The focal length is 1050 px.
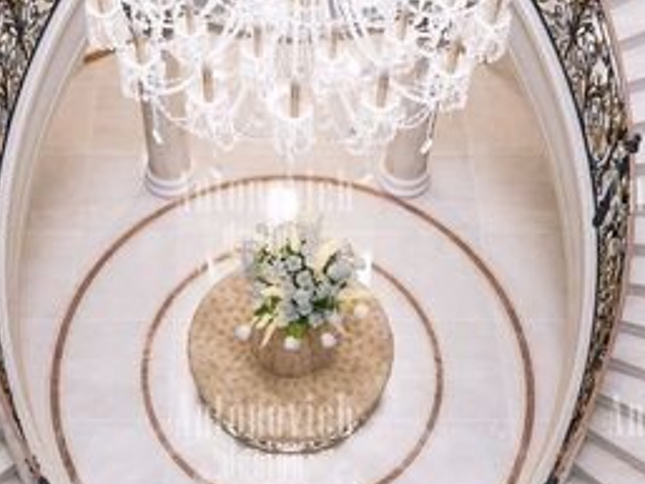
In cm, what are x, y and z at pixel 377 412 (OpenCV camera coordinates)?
(45, 141, 878)

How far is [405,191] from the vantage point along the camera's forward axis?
1016 centimetres

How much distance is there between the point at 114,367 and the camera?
8.97 metres

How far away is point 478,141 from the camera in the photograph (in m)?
10.7

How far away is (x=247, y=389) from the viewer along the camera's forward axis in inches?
334

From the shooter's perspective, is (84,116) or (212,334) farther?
(84,116)

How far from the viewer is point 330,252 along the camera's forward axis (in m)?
7.91

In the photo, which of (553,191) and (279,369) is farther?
(553,191)

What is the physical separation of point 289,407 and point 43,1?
367cm

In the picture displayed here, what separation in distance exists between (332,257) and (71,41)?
105 inches

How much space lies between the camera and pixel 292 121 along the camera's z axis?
5327 millimetres

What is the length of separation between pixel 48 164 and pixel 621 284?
5.93 meters

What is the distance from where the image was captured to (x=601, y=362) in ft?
22.4

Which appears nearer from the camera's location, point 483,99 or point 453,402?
point 453,402

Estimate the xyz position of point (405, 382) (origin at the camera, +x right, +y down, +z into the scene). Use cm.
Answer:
(69, 119, 900)

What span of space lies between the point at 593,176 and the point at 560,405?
1.72 m

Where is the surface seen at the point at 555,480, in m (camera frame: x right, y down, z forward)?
(1.51, 1.54, 6.96)

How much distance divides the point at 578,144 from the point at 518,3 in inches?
46.8

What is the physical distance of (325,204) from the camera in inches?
401

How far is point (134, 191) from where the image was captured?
10.2 metres

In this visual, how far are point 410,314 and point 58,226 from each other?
11.1 ft
